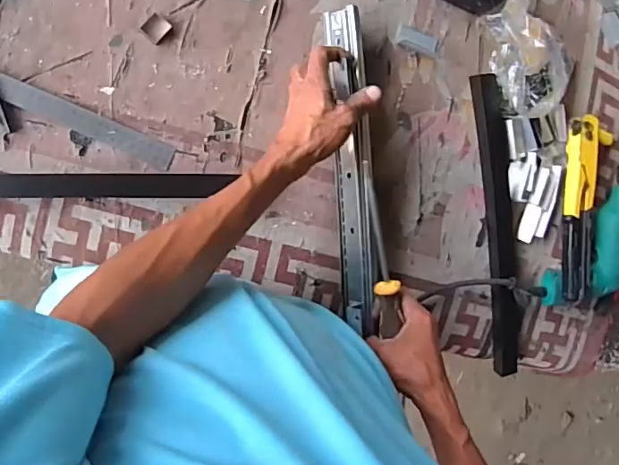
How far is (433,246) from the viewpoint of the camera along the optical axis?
0.643 meters

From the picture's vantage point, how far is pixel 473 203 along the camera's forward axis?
25.53 inches

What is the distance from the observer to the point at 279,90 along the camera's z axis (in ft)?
1.860

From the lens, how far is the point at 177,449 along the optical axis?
0.897 ft

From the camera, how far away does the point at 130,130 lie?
54.1cm

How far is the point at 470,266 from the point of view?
2.162 feet

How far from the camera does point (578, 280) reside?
2.051ft

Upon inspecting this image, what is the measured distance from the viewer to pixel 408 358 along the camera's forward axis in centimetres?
51.6

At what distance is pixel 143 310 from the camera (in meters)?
0.361
